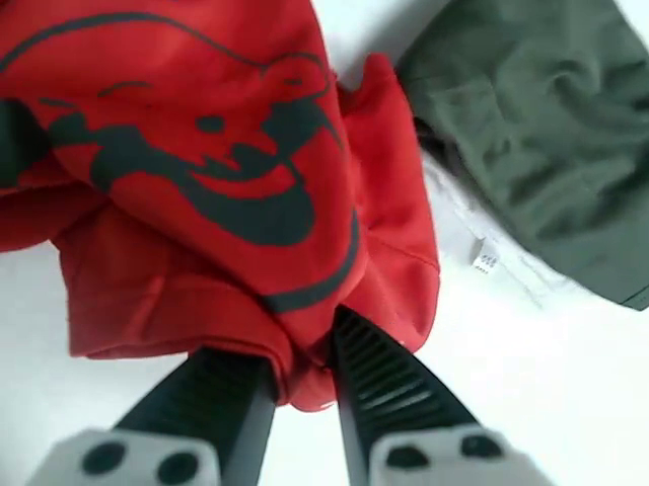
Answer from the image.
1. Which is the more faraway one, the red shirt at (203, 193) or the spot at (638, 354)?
The spot at (638, 354).
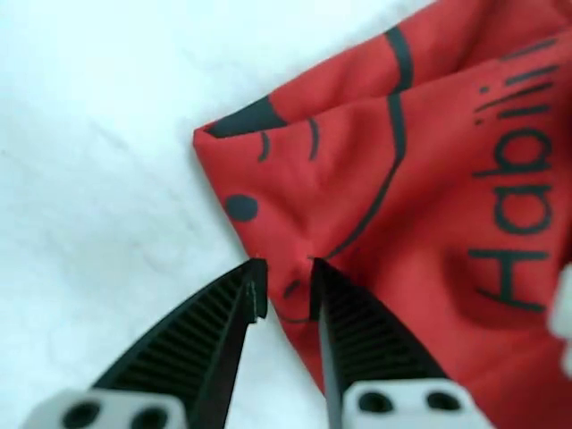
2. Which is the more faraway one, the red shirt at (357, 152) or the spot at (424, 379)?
The red shirt at (357, 152).
